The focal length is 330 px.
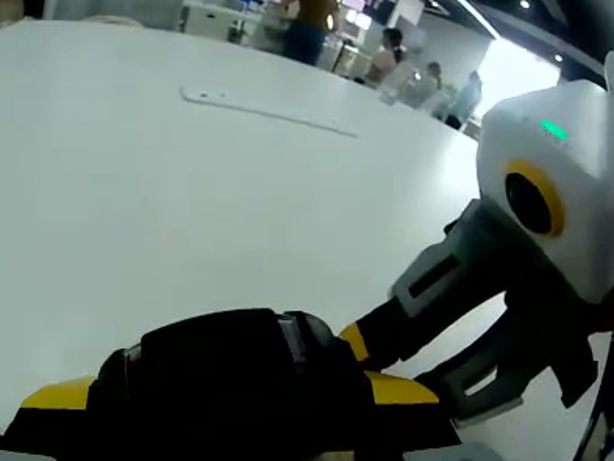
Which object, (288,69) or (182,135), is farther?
(288,69)

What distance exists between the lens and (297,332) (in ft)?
0.297

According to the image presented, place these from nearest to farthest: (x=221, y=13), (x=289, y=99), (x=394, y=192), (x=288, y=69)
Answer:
(x=394, y=192) < (x=289, y=99) < (x=288, y=69) < (x=221, y=13)

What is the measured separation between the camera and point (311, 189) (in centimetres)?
34.0

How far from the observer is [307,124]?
505mm

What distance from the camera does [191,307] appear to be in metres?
0.175

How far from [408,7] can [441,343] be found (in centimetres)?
694.1

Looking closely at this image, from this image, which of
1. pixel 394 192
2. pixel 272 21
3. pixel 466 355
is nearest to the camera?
pixel 466 355

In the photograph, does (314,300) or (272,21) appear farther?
(272,21)

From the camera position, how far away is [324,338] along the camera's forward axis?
0.310 feet

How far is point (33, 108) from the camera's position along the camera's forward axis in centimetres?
24.3

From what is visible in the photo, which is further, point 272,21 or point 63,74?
point 272,21

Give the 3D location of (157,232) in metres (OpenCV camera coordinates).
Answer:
(-0.099, 0.002, 0.205)

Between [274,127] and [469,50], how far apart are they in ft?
19.888

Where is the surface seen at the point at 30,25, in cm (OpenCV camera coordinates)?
(-64.0, -50.4, 47.3)

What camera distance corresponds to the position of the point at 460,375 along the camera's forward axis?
120mm

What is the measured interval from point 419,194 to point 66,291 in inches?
17.99

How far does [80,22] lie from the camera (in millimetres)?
601

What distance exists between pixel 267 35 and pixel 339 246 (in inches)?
126.50

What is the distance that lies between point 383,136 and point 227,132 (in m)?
0.387

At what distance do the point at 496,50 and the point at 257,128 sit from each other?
19.604 ft

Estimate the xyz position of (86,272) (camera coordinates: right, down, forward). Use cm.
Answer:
(-12.3, 2.5, 15.6)

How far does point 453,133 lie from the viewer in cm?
131.8
